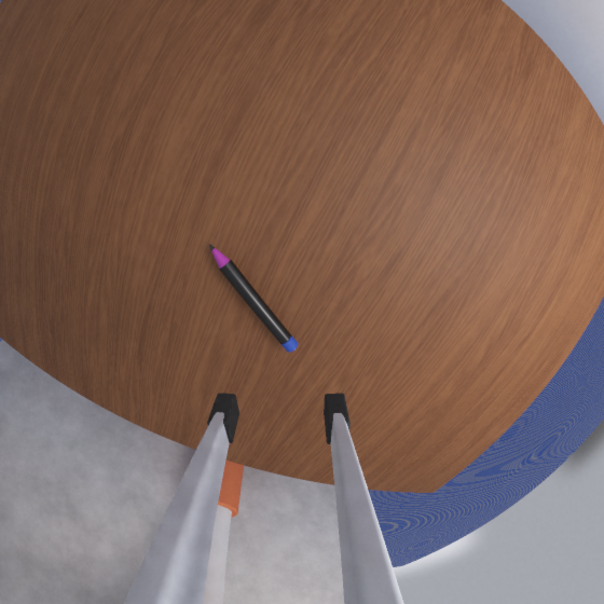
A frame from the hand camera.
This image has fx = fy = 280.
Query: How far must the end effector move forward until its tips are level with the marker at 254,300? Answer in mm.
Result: ~126 millimetres
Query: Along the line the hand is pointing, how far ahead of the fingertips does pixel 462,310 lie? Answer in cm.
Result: ~14.3 centimetres
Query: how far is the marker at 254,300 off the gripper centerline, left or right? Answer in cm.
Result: Left 3.0 centimetres
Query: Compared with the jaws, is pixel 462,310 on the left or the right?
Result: Right
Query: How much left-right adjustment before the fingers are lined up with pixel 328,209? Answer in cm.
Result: Right 3.2 centimetres
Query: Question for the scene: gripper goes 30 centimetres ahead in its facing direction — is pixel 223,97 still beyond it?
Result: No
